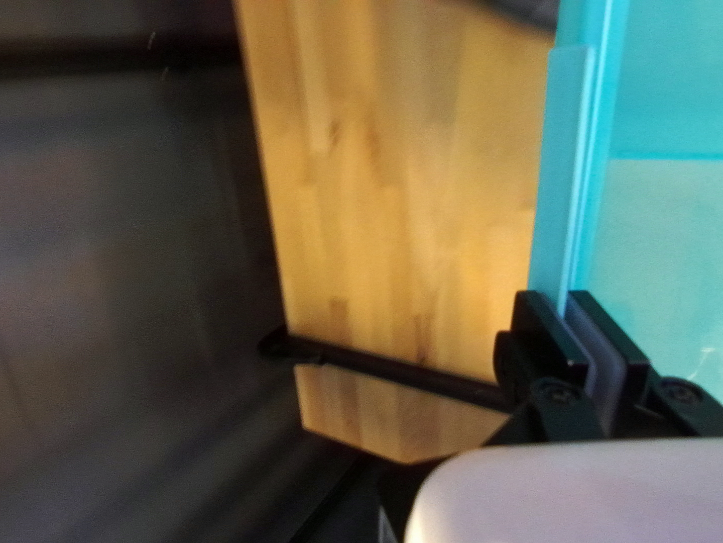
more distant of the spot at (x=586, y=484) / the spot at (x=224, y=300) - The spot at (x=224, y=300).
the spot at (x=377, y=203) depth from viewpoint - 56.2 centimetres.
range to the spot at (x=94, y=503) - 64.3 centimetres.
farther object (the spot at (x=291, y=31) | the spot at (x=328, y=404)) - The spot at (x=328, y=404).
sensor-to-spot at (x=694, y=211) distance - 16.5 centimetres.
